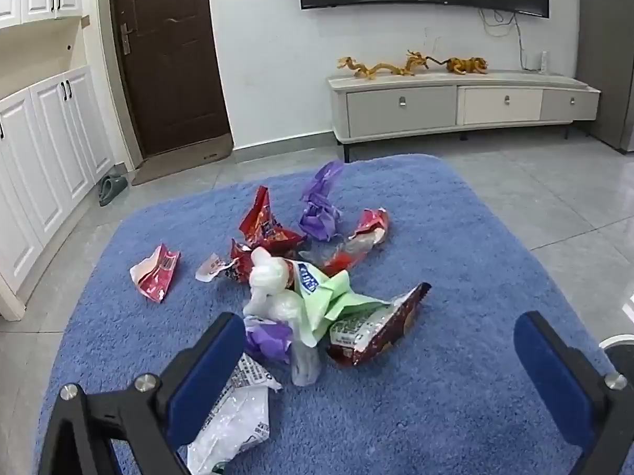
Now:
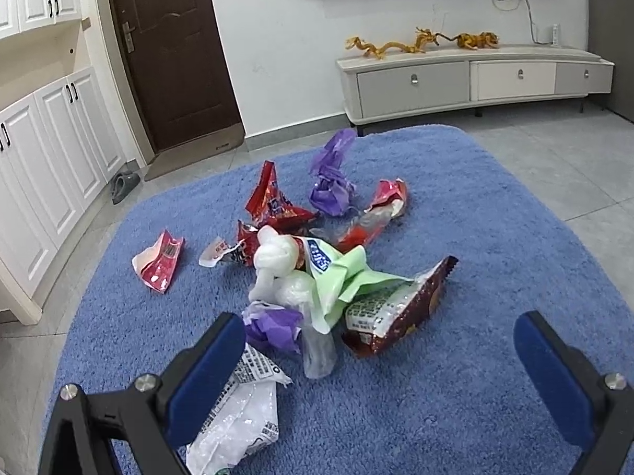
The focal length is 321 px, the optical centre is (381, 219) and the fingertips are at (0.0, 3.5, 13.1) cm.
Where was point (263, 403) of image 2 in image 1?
[256, 406]
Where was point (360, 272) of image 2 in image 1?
[343, 294]
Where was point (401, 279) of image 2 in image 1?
[380, 302]
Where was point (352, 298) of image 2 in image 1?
[336, 317]
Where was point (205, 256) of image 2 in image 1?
[201, 271]
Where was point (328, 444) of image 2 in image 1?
[312, 443]
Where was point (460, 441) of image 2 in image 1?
[428, 443]
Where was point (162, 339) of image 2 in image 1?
[159, 346]
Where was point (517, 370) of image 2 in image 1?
[479, 384]
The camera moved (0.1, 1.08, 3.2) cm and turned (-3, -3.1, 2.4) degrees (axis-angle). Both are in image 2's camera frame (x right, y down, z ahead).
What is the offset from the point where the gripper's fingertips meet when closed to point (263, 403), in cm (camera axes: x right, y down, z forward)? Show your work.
Match in image 1: (256, 406)
Lens distortion: too large to triangulate
Depth ≈ 16.5 cm
Right of the camera ≈ -7.3 cm
Down from the camera ≈ 11.4 cm
Offset = (right, down, depth) − fingertips = (-7.3, 11.4, 16.5) − (0.0, 3.5, 13.1) = (-7.3, 7.9, 3.4) cm
Between the fingers? no
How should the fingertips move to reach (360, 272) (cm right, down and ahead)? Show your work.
Match in image 1: (343, 294)
Lens distortion: small
Corrected for the turn = (343, 294) rotated by (3, 3.1, -2.4) degrees = (364, 277)
Shift in y = 277 − 272 = 5 px, too small to triangulate
Depth ≈ 22.4 cm
Right of the camera = (x − centre x) × depth / focal length = (360 − 381) × 22.4 / 321 = -1.5 cm
Down from the camera = (y − centre y) × depth / focal length = (272 − 219) × 22.4 / 321 = 3.7 cm
Offset = (right, down, depth) − fingertips = (-1.5, 3.7, 22.4) − (0.0, 3.5, 13.1) = (-1.5, 0.2, 9.3) cm
Between the fingers? no
